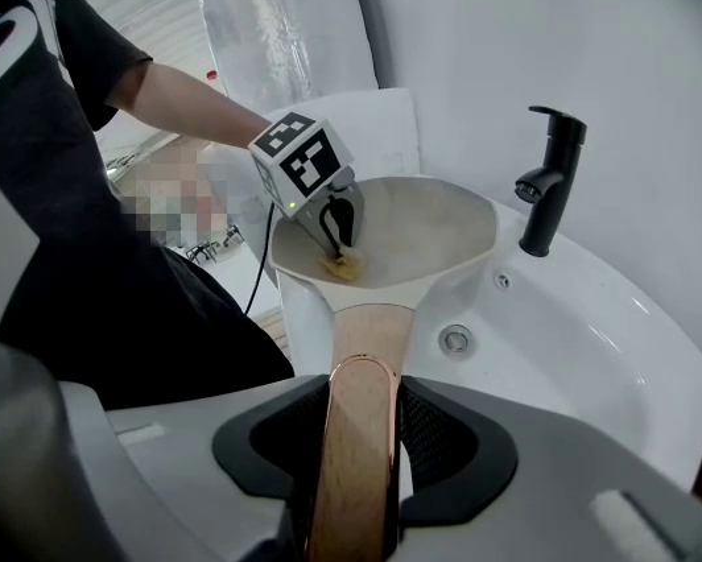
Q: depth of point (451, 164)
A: 38.2 cm
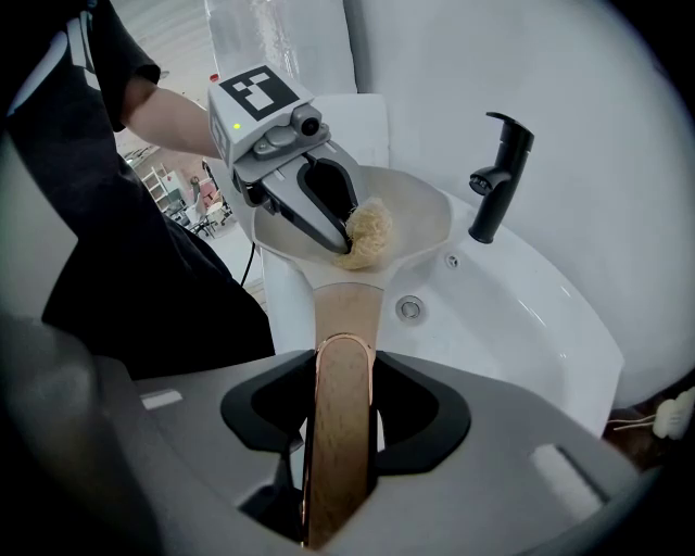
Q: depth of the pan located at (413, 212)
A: 27.9 cm
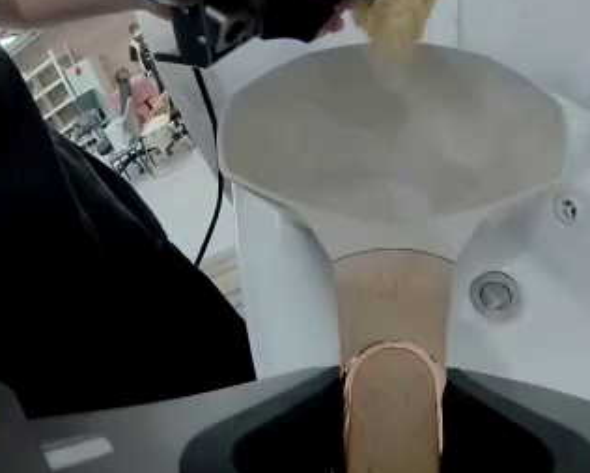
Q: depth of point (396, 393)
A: 8.8 cm
